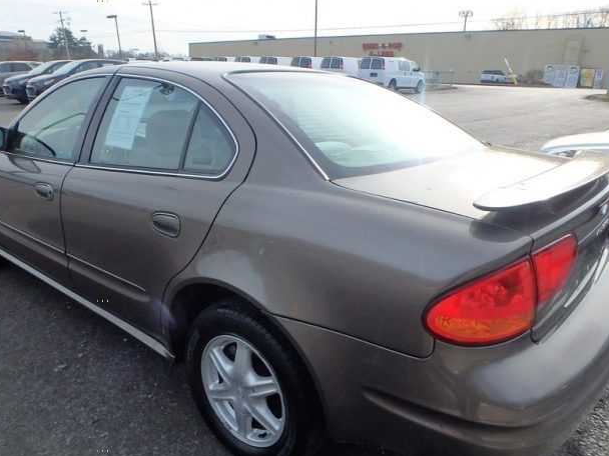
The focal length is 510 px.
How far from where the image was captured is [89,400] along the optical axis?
2508 millimetres

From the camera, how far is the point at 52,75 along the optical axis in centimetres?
1780

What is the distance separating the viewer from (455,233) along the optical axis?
60.4 inches

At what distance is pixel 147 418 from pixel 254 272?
43.1 inches

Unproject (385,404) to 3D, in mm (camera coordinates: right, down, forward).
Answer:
(259, 570, 1614)

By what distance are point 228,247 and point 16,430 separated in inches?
54.9

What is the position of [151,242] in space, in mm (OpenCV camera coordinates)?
(-680, 66, 2250)

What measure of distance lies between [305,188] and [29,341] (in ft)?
7.25

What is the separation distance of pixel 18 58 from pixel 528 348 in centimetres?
7628

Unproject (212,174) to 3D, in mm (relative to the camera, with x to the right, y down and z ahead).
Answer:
(-384, -223, 2132)

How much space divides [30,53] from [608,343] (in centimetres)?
7971

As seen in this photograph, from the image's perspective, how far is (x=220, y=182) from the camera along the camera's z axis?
207 cm

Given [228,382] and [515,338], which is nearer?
[515,338]

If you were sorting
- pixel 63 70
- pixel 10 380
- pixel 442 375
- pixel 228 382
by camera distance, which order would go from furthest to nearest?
pixel 63 70 → pixel 10 380 → pixel 228 382 → pixel 442 375

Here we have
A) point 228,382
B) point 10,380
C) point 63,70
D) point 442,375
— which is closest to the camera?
point 442,375

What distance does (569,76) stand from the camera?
5216 cm

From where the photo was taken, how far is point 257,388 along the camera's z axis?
1.99 metres

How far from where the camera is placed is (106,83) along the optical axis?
9.30 feet

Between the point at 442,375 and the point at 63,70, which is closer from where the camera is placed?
the point at 442,375

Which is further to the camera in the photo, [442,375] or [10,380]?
[10,380]

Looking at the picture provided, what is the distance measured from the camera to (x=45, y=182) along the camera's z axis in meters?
2.91

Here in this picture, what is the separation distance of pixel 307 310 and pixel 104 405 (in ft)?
4.61

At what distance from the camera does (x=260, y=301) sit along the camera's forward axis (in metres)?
1.81
